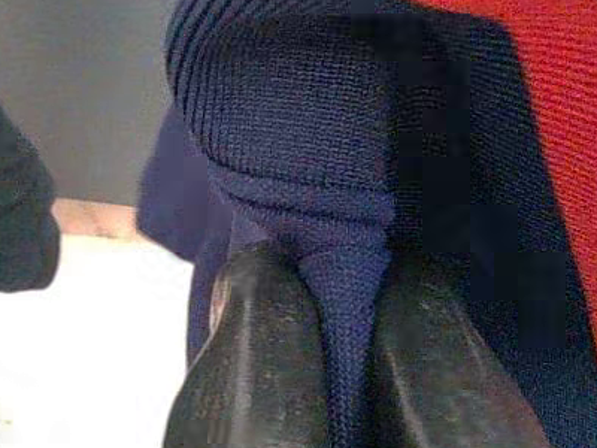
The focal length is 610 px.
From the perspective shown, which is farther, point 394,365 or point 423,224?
point 423,224

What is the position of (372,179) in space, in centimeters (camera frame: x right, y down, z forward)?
(0.9, -0.6, 7.8)

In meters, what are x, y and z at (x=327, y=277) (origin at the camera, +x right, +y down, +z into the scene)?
(0.003, 0.006, 0.072)

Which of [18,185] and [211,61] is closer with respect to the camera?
[211,61]

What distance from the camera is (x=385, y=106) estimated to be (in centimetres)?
7.7

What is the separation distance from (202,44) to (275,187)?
1.9 cm

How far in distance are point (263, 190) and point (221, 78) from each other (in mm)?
14

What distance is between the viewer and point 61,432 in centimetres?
76.1

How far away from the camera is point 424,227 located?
8.5cm

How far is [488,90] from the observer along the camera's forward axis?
6.9cm

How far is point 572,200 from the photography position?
68 mm

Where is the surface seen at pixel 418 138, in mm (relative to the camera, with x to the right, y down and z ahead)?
(16, -11, 80)

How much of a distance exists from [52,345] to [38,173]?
0.53m

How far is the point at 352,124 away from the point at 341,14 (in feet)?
0.05

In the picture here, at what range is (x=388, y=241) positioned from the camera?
81 millimetres

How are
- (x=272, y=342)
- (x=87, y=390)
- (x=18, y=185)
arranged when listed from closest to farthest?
1. (x=272, y=342)
2. (x=18, y=185)
3. (x=87, y=390)

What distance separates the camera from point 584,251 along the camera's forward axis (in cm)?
7.0

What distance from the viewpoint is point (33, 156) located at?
0.37 meters

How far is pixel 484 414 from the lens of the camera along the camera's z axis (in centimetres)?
5.7

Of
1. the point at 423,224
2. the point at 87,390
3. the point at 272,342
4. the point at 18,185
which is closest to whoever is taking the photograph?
the point at 272,342

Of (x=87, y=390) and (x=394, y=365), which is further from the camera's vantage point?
(x=87, y=390)

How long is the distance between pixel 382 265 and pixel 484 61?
27mm
